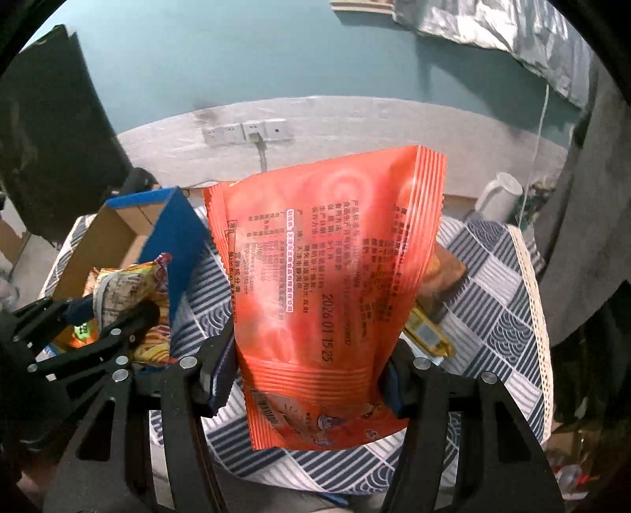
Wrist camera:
Q: If I'm looking through this camera, how far away is the big orange-red plastic pouch at pixel (327,284)?
A: ~8.0 cm
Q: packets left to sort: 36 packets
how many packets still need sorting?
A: there are 36 packets left to sort.
Q: Give me the range from the camera to pixel (285,183).
A: ~9.0 cm
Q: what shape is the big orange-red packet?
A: it's roughly rectangular and puffed out in the middle.
Q: Could you estimate how far pixel (338,227) is from the camera?
A: ~7.9 cm
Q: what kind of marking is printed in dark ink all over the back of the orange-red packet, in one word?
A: text
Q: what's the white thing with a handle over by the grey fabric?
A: a mug
